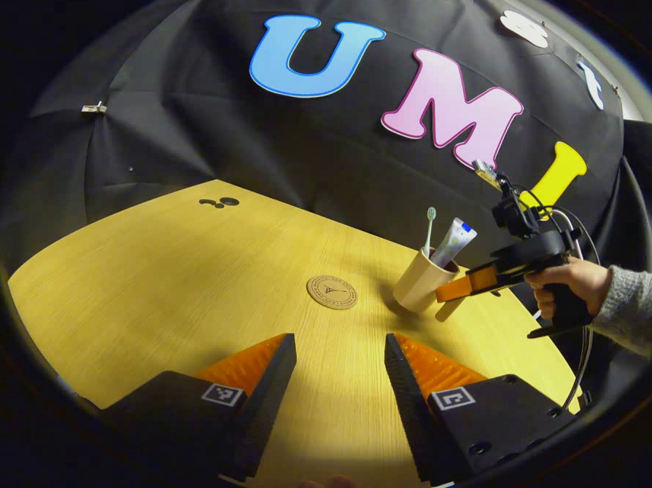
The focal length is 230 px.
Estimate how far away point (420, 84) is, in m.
0.44
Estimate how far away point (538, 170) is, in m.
0.51
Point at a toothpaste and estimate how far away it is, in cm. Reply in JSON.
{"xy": [460, 233], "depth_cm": 33.4}
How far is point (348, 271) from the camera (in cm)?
46.0
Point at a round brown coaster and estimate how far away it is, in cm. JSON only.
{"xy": [331, 291], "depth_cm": 37.5}
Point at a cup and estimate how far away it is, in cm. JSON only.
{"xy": [424, 277], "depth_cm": 34.2}
